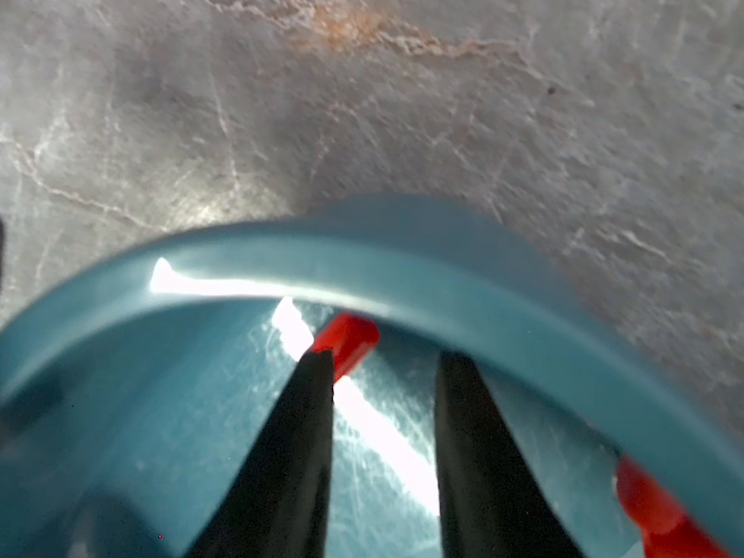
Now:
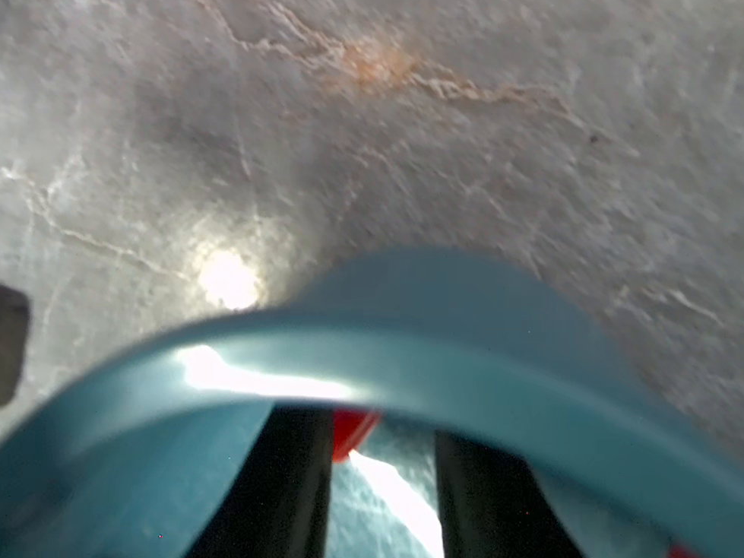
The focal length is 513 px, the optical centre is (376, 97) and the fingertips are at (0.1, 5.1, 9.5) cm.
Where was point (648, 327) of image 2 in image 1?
[602, 265]
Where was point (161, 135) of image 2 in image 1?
[141, 96]
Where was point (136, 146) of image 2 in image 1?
[117, 107]
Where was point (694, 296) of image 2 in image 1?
[645, 235]
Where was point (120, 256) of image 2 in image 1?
[106, 213]
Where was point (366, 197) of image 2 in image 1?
[338, 151]
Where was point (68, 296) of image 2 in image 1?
[58, 252]
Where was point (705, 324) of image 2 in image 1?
[654, 262]
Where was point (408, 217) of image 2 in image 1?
[378, 169]
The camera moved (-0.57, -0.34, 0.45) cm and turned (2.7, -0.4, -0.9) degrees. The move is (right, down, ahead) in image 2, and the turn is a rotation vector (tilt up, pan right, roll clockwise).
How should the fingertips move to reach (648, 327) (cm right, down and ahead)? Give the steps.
Match in image 1: (602, 265)
Lens distortion: small
With the camera's turn undone = (602, 265) rotated by (-2.7, 0.4, 0.9) degrees = (607, 296)
Disparity in x = 607 − 648 = -41 px
Pixels from centre = 607 − 376 = 231 px
Depth = (focal length × move right − pixels from centre × move ahead) / disparity = (513 × (-0.57) − 231 × 0.45) / (-41) = (-292.41 − 103.95) / (-41) = -396.36 / (-41) = 9.7 cm
Right of the camera ≈ 5.1 cm
Down from the camera ≈ 4.0 cm
From the fingertips = (right, down, depth) − fingertips = (5.1, 4.0, 9.7) − (0.1, 5.1, 9.5) = (5.0, -1.1, 0.2) cm
Between the fingers? no
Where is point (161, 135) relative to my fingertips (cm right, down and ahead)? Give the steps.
Match in image 1: (141, 96)
Lens distortion: small, but non-square pixels can throw off triangulation
Depth by eye ≈ 11.5 cm
Right of the camera = (x − centre x) × depth / focal length = (161 − 376) × 11.5 / 513 = -4.8 cm
Down from the camera = (y − centre y) × depth / focal length = (135 − 97) × 11.5 / 513 = 0.9 cm
From the fingertips = (right, down, depth) − fingertips = (-4.8, 0.9, 11.5) − (0.1, 5.1, 9.5) = (-4.9, -4.2, 2.0) cm
Between the fingers? no
